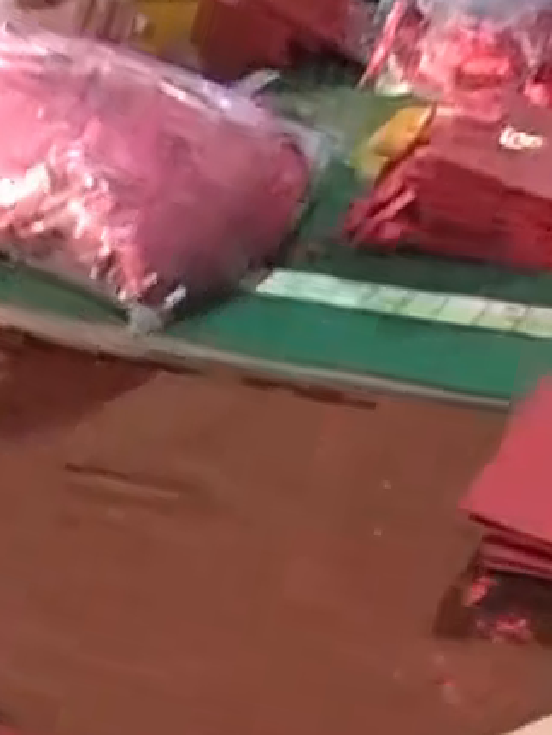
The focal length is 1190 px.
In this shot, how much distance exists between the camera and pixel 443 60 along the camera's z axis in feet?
4.303

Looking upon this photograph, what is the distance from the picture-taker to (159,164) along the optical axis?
90.5 cm

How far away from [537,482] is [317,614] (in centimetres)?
14.7

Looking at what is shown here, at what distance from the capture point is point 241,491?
29.71 inches

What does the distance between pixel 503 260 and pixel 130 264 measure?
0.295 m

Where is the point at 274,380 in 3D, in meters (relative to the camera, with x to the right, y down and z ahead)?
(-0.001, 0.009, 0.860)

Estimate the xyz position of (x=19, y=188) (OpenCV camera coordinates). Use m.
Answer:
(-0.207, -0.144, 0.964)

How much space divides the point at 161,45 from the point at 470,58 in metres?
0.513

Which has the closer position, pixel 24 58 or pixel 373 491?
pixel 373 491

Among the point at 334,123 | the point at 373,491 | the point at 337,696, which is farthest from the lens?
the point at 334,123

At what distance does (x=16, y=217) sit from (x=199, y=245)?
0.154m

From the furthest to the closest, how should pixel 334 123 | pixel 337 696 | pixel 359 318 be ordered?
1. pixel 334 123
2. pixel 359 318
3. pixel 337 696

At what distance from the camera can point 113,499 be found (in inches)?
29.19

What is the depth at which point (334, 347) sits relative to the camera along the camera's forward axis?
91.0 cm

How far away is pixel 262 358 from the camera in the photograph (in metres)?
0.898

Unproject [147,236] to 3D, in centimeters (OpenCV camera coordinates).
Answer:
(-9.9, -10.1, 92.0)

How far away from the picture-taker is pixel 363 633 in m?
0.658

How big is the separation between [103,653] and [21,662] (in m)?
0.044

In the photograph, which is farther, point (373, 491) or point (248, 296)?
point (248, 296)

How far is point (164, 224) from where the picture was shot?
3.036 feet

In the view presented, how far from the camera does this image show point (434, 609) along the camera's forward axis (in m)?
0.659

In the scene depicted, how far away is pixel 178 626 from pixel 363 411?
0.219 m

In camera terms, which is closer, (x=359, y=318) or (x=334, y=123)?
(x=359, y=318)
